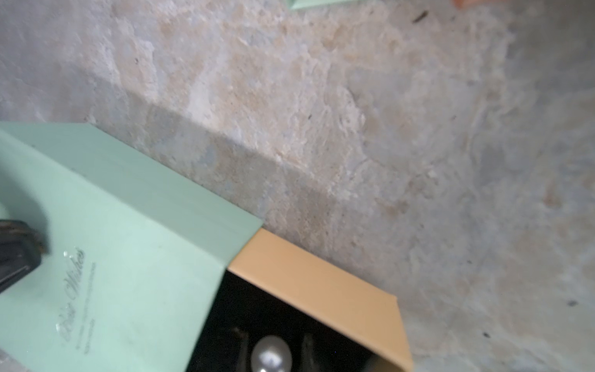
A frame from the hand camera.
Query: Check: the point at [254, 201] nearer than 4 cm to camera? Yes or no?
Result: No.
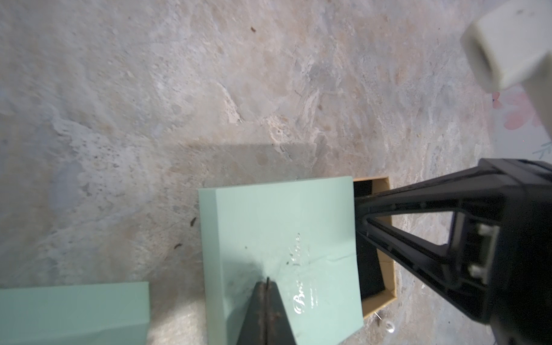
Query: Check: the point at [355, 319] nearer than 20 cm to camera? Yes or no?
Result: Yes.
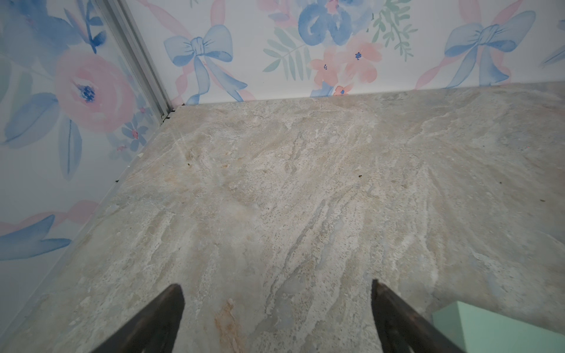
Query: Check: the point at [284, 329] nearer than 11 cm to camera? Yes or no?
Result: No.
